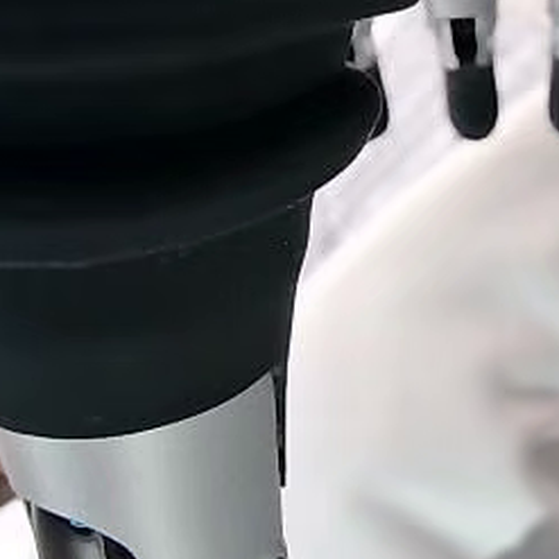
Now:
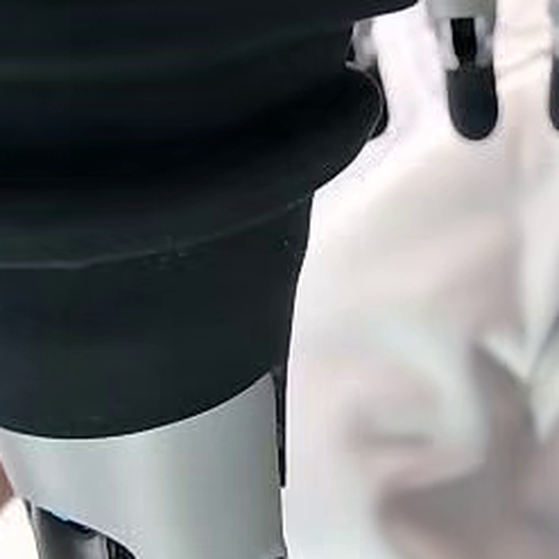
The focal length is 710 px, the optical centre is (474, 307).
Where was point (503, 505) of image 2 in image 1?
out of view
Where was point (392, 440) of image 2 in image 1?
[527, 393]
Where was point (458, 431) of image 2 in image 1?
out of view
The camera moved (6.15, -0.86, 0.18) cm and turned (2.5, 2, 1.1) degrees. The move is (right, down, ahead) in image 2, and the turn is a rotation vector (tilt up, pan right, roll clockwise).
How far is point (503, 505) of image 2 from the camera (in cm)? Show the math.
Same point in image 1: out of view, so can't triangulate
Depth by eye ≈ 41.2 cm
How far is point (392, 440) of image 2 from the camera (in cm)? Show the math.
Same point in image 1: (527, 393)
Lens distortion: small
Without the rotation = (527, 393) rotated by (-2.5, -2, -1.1) degrees = (504, 424)
Shift in x = 504 - 392 = 112 px
Pixels from centre = 504 - 474 = 30 px
Depth = (focal length × move right - pixels from centre × move ahead) / shift = (710 × 6.15 - 30 × 0.18) / 112 = (4366.5 - 5.4) / 112 = 4361.1 / 112 = 38.9 cm
